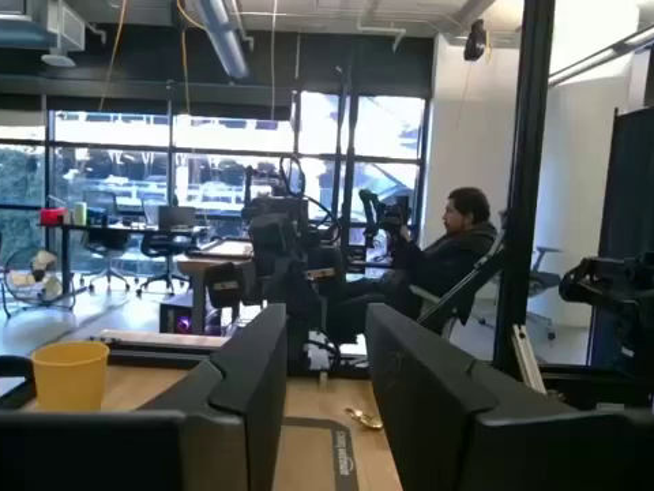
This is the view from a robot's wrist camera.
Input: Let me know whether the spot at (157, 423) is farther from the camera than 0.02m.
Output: Yes.
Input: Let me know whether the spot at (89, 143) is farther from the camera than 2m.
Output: Yes.
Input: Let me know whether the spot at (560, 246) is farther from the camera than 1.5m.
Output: Yes.
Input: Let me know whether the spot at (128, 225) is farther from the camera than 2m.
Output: Yes.
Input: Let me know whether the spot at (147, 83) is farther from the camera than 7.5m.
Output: No.
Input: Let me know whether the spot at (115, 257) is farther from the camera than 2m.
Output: Yes.
